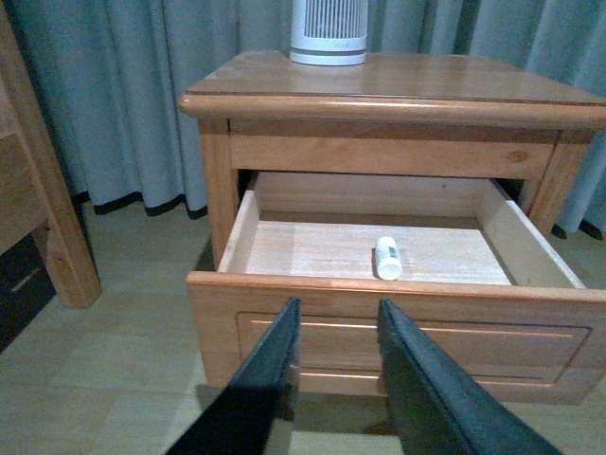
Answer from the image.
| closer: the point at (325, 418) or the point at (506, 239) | The point at (506, 239) |
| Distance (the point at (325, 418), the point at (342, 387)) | 0.279 m |
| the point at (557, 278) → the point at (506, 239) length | 0.118 m |
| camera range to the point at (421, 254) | 0.498 m |
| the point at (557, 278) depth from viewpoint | 0.363 m |
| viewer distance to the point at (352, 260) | 0.487 m |
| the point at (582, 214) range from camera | 1.052 m |
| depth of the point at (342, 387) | 0.360 m |
